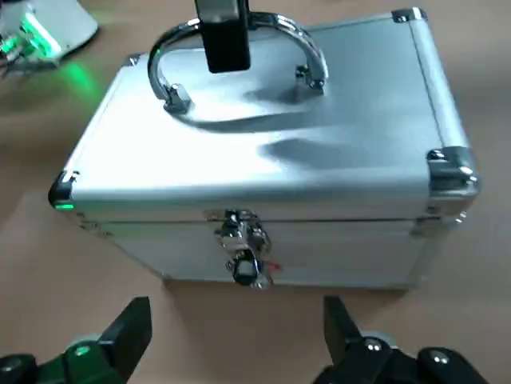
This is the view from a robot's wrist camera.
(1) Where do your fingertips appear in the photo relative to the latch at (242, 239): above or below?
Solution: Below.
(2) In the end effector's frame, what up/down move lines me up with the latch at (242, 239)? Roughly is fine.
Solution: Up 23mm.
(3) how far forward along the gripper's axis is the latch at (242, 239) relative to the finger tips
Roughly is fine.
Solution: Around 33mm.
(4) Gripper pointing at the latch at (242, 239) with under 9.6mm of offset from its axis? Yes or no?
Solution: No.
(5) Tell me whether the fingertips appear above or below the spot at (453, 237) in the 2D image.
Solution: Below.
